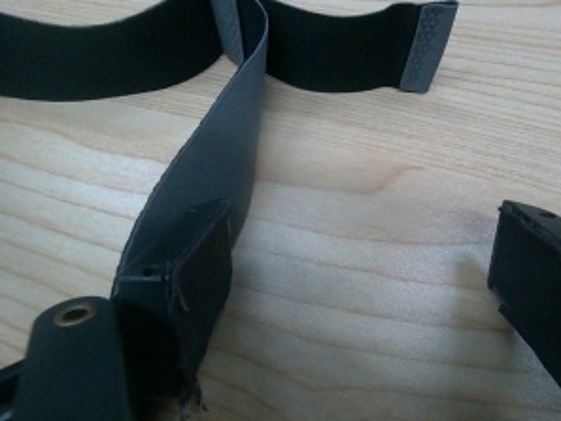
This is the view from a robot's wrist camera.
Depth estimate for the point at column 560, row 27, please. Approx. 14.6 centimeters.
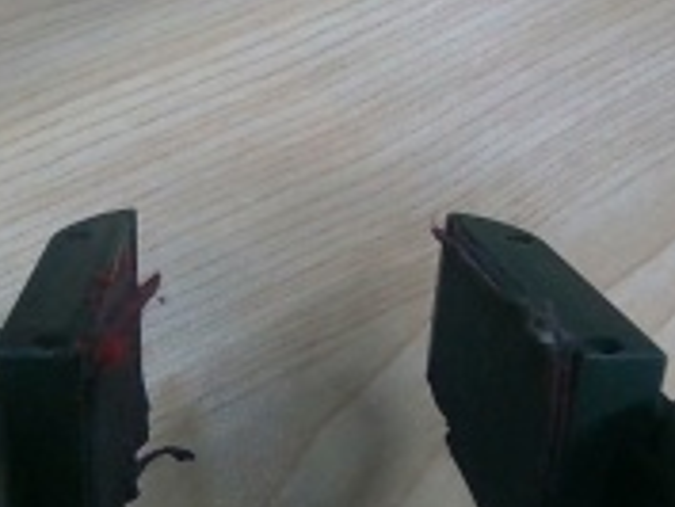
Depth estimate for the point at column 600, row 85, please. Approx. 15.7 centimeters.
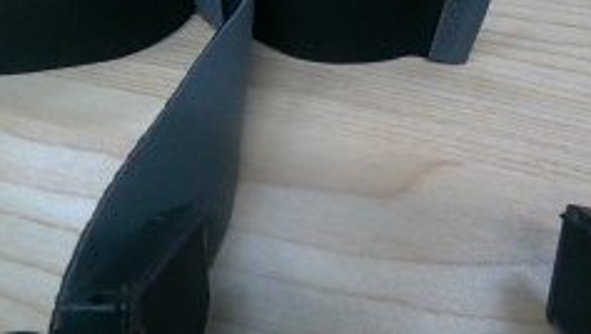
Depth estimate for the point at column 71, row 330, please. Approx. 6.1 centimeters.
